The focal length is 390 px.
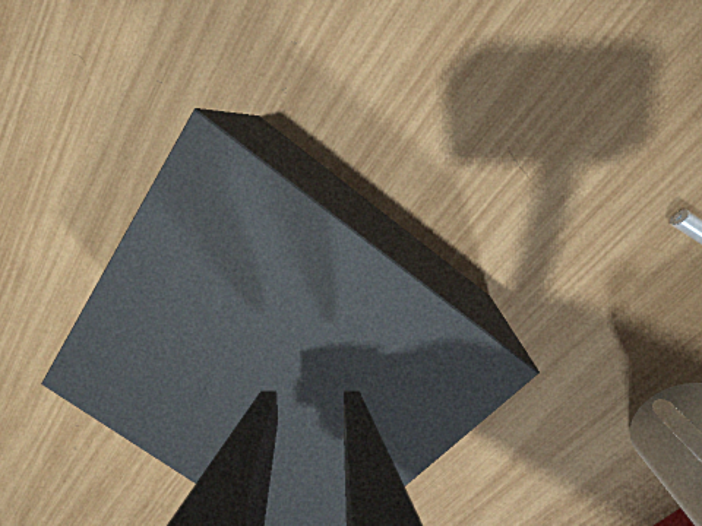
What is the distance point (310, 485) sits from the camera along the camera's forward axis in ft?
0.671

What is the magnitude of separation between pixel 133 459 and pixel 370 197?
297mm

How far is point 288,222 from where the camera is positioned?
0.524 ft

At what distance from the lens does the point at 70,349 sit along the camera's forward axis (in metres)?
0.189

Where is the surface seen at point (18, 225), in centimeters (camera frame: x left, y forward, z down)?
(23.2, 26.3, -2.6)

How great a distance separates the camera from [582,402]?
27.4 centimetres

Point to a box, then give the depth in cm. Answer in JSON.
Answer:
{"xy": [282, 319], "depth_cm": 17.4}

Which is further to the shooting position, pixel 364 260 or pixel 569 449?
pixel 569 449

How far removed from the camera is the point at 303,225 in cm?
16.0

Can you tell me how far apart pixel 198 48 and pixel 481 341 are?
21.7 cm

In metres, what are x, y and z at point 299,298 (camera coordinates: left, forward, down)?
(0.023, 0.170, 0.016)

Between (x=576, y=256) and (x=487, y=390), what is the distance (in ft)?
0.380

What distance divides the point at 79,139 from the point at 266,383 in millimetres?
197

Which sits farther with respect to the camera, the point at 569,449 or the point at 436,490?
the point at 436,490

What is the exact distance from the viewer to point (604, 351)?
26.0 centimetres

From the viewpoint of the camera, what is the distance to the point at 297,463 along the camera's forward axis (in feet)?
0.658

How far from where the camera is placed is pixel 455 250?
24.6 cm
